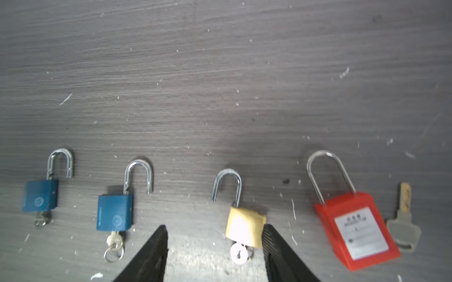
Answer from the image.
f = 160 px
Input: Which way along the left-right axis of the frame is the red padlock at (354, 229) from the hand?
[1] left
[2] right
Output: 2
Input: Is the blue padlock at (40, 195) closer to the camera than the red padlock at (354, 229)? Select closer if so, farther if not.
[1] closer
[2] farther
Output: 2
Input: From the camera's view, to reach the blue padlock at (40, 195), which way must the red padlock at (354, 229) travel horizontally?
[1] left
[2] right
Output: 1
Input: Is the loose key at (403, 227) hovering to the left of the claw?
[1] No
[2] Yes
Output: 1
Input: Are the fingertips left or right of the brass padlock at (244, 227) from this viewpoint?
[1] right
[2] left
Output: 2
